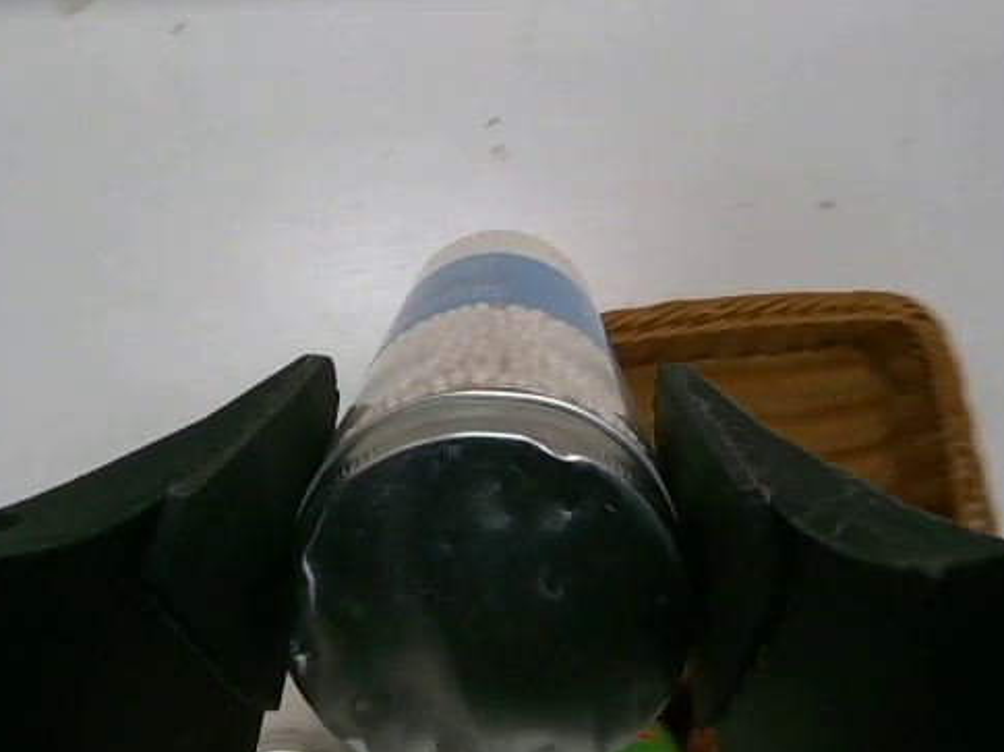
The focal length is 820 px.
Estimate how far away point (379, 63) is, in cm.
48.8
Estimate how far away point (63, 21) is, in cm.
47.0
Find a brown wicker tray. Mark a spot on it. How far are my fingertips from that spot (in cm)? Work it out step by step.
Where the fingertips would meet: pixel (493, 379), depth: about 14.9 cm
Brown wicker tray: pixel (849, 373), depth: about 47.4 cm
Ahead = object depth - fingertip depth = 47.4 - 14.9 = 32.5 cm
Right of the fingertips: about 19.7 cm
Down from the fingertips: about 3.4 cm
Total distance = sqrt(ahead^2 + right^2 + down^2) = sqrt(32.5^2 + 19.7^2 + 3.4^2) = 38.2 cm
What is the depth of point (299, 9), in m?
0.49
